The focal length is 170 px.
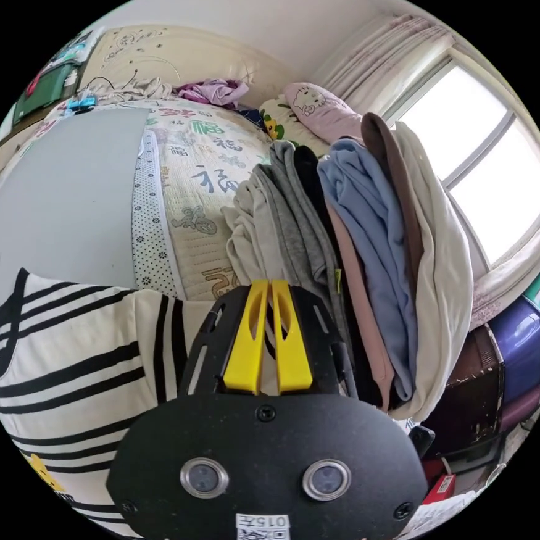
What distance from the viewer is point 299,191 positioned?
233mm

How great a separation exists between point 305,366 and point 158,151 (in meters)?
0.546

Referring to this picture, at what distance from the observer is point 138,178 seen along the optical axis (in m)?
0.259

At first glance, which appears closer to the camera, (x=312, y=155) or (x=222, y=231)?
(x=312, y=155)

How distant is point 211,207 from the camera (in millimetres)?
319

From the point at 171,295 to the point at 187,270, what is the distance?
1.82 inches

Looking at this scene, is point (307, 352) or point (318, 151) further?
point (318, 151)

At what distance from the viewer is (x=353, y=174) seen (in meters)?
0.174

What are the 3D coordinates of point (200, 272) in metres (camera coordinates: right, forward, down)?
(-0.099, 0.238, 0.003)

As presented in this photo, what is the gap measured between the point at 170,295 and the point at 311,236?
0.199 meters

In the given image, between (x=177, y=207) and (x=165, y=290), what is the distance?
16.5cm

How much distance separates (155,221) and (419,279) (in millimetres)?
366

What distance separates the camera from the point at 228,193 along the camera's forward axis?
374 mm

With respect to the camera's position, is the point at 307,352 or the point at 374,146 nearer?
the point at 307,352

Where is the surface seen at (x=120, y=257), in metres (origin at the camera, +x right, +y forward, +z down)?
(-0.199, 0.179, -0.019)

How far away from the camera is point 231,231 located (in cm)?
30.8

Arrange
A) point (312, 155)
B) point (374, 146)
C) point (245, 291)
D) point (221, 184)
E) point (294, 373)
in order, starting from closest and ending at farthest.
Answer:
point (294, 373) < point (245, 291) < point (374, 146) < point (312, 155) < point (221, 184)

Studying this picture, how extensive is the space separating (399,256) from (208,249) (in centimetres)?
26.6

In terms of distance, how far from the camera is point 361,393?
0.180 m

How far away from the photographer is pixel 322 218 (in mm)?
227

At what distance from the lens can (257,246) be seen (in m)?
0.261

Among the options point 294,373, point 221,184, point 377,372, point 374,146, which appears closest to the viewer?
point 294,373

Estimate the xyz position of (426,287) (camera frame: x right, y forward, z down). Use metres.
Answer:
(0.169, 0.140, 0.017)
